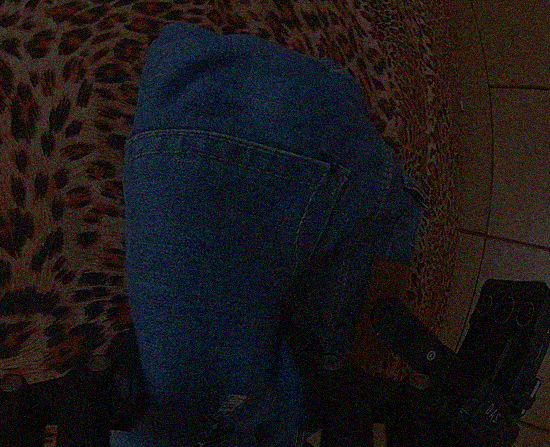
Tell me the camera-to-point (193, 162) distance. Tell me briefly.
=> Roughly 8.3 cm from the viewpoint.
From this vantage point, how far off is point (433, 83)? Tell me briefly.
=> Maybe 34.4 cm.
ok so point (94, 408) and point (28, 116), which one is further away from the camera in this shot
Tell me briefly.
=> Point (28, 116), it's more distant.
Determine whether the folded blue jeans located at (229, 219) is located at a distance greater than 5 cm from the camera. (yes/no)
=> Yes.
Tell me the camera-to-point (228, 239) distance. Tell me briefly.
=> It's 8.9 cm away.
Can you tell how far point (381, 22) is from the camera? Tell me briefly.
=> Depth: 26.1 cm.
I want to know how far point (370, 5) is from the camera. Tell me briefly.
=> 24.8 cm, roughly.
